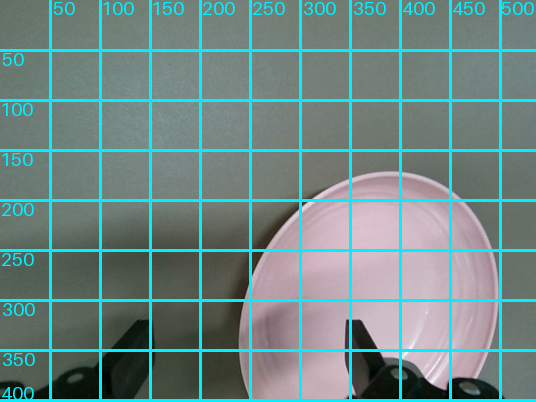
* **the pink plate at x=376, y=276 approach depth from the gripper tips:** 7 centimetres
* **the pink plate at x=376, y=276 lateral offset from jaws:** Right: 9 centimetres
